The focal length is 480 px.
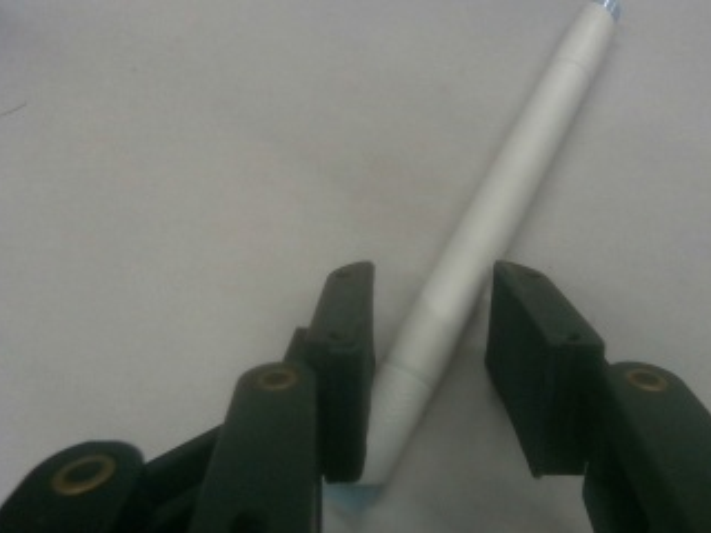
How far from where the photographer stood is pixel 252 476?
5.2 centimetres

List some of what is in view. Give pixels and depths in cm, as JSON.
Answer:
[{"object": "white pen", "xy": [496, 212], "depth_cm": 11.9}]

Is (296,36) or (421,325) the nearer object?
(421,325)

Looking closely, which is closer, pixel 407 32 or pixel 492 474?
pixel 492 474

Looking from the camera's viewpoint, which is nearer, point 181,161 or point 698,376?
point 698,376

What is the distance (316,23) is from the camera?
150mm

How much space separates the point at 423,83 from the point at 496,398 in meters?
0.090

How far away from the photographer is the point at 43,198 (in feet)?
0.441

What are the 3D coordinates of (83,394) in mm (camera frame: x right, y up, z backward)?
(-62, -29, -114)

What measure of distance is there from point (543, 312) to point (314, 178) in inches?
2.93

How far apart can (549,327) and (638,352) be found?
50 millimetres

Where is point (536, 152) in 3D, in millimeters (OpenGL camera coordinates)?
(48, 30, -124)

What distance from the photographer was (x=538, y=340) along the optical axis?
0.072 m

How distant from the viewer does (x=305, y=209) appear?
0.127 m

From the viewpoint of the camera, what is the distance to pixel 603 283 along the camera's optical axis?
0.113m

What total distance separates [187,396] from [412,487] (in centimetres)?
5.4

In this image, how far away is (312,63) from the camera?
144mm

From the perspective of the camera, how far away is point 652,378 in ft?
0.215
